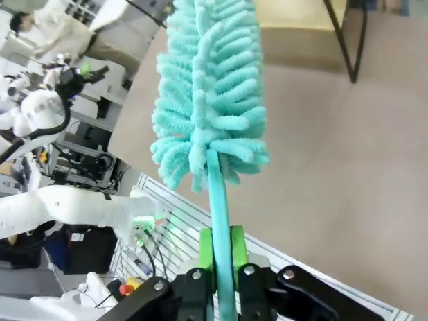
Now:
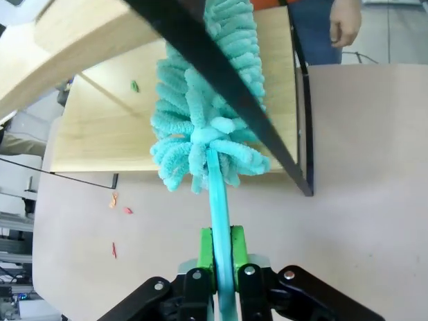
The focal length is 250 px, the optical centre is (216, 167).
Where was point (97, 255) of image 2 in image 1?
hidden
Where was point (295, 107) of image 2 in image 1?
[346, 7]
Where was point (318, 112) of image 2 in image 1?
[370, 37]
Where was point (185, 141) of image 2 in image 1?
moved
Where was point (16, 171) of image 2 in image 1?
hidden
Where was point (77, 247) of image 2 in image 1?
hidden
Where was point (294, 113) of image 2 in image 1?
[345, 9]
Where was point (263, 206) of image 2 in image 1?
[322, 85]
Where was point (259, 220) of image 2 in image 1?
[317, 92]
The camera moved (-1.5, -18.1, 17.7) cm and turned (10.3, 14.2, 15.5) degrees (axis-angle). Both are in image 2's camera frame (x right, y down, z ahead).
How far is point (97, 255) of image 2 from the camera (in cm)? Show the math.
Match in image 1: hidden, so can't triangulate
Depth by eye ≈ 49.7 cm
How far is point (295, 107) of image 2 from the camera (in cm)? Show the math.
Match in image 1: (346, 7)
Lens distortion: too large to triangulate
Depth by eye ≈ 21.4 cm
